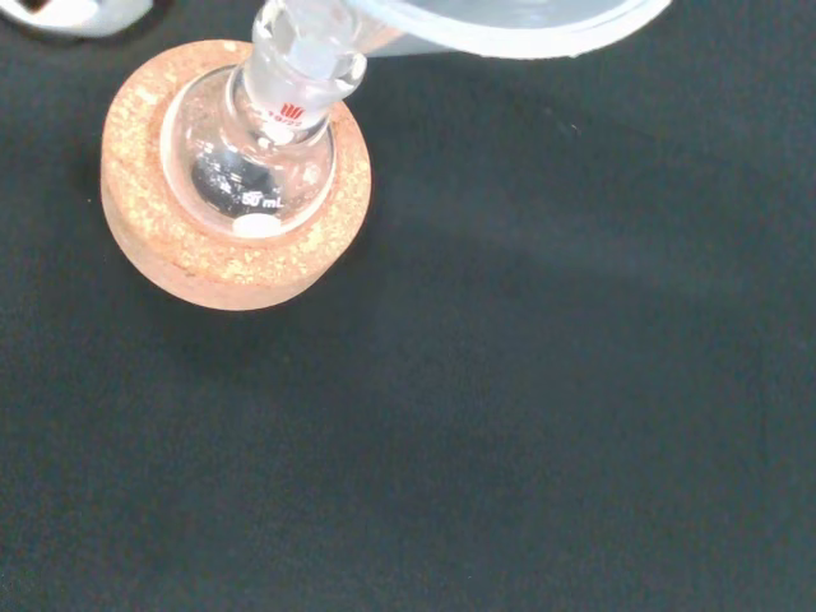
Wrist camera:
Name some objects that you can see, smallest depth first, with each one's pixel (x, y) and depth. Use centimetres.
- clear glass flask: [247, 148], 20.8 cm
- cork ring stand: [200, 265], 21.8 cm

